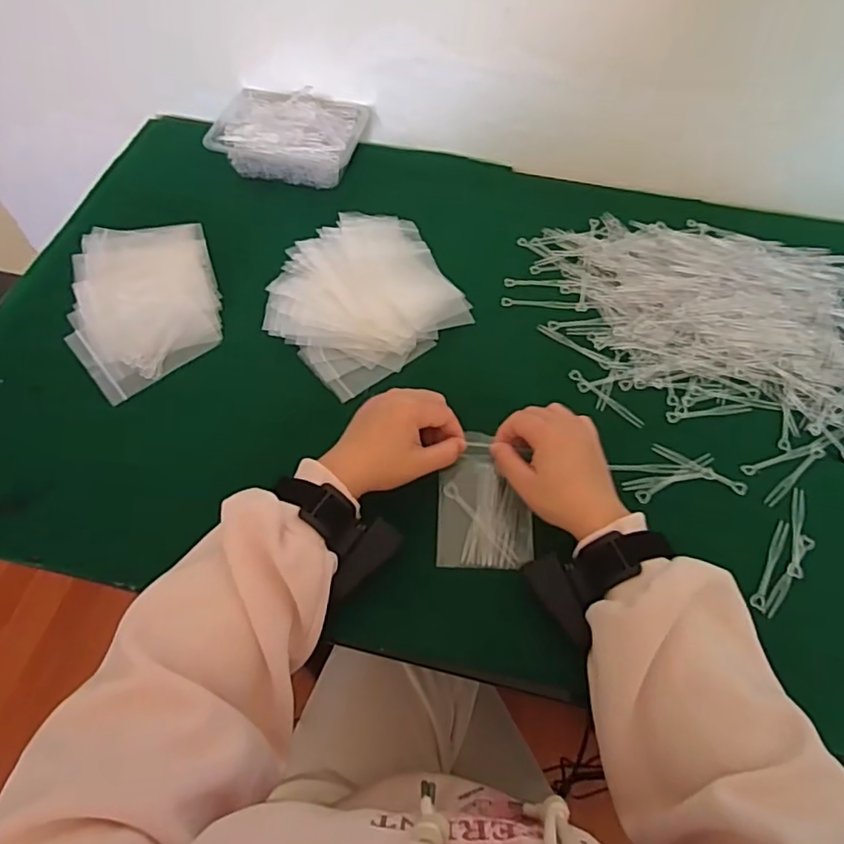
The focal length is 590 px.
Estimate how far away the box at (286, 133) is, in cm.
74.6
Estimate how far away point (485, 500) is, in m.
0.49
